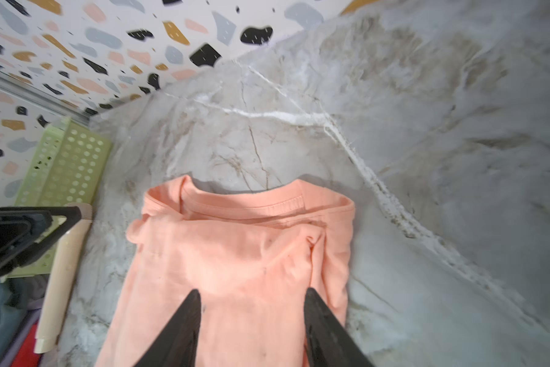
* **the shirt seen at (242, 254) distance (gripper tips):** 3.2 in
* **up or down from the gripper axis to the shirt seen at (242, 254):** down
